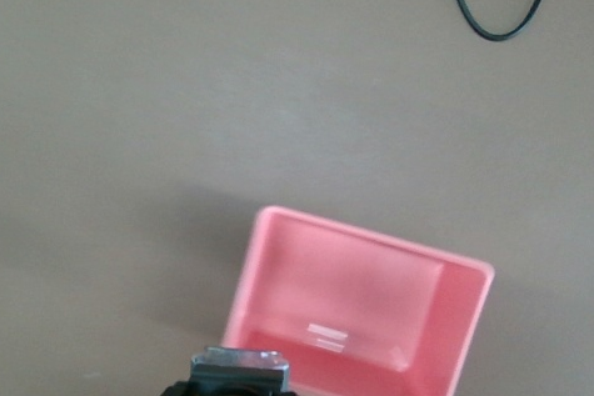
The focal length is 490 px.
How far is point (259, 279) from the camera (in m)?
0.36
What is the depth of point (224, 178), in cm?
36.0
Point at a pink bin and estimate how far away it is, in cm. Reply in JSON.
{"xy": [370, 312], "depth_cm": 36.2}
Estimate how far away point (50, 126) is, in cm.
36.6
